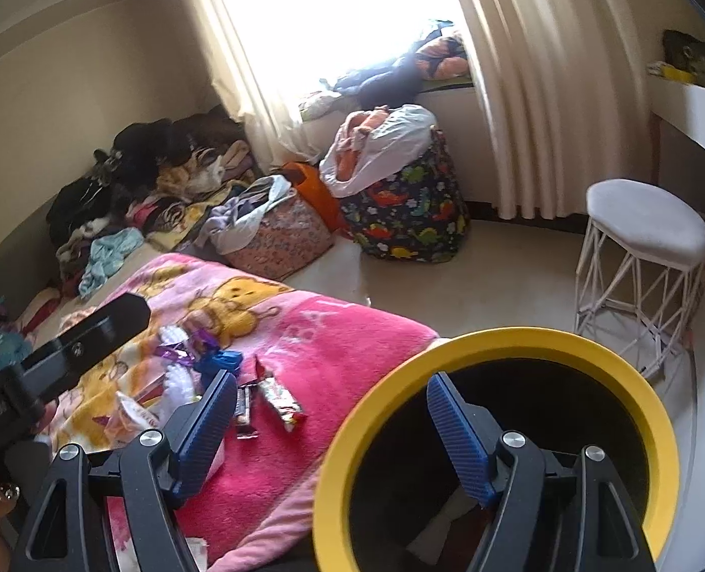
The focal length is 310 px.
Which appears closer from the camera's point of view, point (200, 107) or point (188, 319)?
point (188, 319)

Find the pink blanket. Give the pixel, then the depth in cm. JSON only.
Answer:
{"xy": [335, 349], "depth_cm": 33.0}

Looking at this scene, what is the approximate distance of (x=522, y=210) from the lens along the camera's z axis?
42.81 inches

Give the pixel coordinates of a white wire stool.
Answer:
(643,238)

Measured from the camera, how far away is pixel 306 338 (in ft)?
1.175

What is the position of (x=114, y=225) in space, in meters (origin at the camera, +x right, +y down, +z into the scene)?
(-1.315, -0.356, 1.335)

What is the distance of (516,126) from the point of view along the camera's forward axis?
888 millimetres

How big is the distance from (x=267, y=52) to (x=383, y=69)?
694 millimetres

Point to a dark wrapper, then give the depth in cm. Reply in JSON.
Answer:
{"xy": [245, 410], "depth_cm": 27.2}

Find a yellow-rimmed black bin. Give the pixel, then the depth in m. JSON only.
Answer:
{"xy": [557, 342], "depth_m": 0.222}

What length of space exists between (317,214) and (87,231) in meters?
1.334

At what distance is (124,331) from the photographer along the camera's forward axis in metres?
0.102

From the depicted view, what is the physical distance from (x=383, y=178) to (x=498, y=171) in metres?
0.449

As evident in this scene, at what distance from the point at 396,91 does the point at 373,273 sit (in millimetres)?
823

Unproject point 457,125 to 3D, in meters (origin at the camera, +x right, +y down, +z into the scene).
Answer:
(0.454, -0.682, 1.140)

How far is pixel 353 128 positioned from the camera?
3.558ft

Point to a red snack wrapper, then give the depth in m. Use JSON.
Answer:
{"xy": [282, 397], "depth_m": 0.278}

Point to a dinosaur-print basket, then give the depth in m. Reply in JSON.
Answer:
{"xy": [406, 208], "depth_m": 1.096}

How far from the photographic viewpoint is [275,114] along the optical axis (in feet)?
4.899

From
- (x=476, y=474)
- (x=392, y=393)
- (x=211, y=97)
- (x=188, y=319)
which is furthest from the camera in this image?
(x=211, y=97)

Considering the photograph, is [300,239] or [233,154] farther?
[233,154]

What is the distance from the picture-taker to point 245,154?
1.712 m

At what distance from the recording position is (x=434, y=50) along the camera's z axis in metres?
1.010
